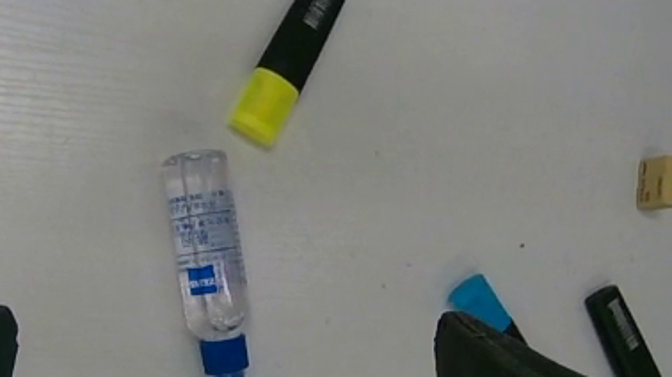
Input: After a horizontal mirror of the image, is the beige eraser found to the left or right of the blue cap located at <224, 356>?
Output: left
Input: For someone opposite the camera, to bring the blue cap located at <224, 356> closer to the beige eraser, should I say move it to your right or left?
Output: left
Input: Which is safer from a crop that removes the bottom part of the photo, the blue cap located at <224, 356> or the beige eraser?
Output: the beige eraser
